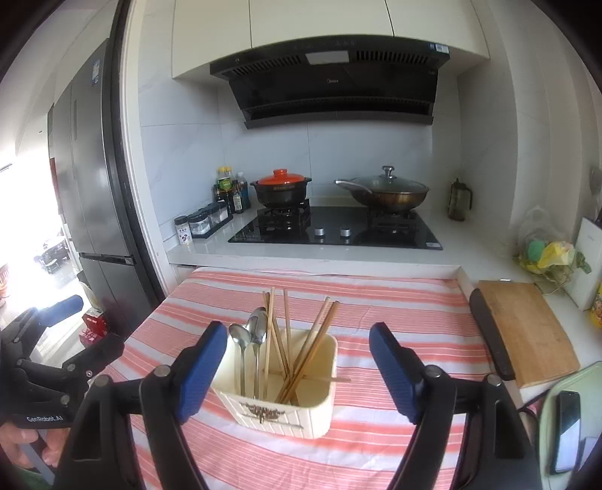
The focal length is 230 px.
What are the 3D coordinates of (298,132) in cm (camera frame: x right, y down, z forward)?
(1.0, -63.8, 103.3)

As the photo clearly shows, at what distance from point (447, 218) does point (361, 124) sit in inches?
23.93

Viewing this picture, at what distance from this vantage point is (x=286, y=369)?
0.318m

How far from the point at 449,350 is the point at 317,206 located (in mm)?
903

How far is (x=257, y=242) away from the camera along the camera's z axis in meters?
0.809

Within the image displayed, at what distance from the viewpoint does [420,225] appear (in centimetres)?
82.8

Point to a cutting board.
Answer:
(527,328)

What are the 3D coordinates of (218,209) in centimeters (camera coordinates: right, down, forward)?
(-36.1, -23.3, 100.4)

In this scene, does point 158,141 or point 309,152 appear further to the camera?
point 309,152

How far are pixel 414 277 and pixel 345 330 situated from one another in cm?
29.0

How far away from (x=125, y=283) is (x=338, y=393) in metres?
1.120

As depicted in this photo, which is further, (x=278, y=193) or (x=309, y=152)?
(x=309, y=152)

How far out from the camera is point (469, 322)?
1.431 ft

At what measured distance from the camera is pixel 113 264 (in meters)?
0.901

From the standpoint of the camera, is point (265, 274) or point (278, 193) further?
point (278, 193)

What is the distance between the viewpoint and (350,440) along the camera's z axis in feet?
0.875

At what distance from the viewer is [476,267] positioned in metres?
0.539

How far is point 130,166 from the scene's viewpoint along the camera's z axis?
0.597m
